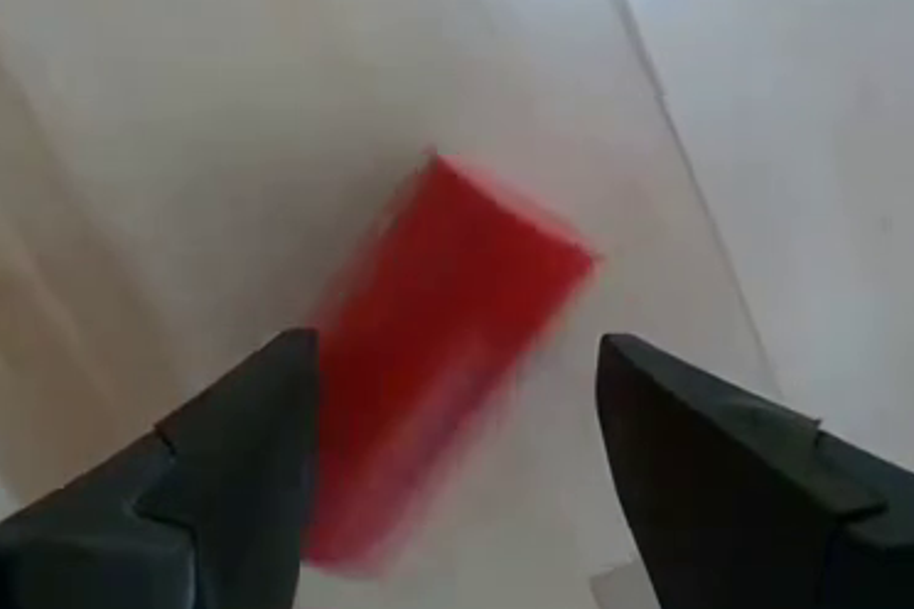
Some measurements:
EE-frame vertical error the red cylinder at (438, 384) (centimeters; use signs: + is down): 0.4
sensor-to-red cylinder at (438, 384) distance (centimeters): 11.2
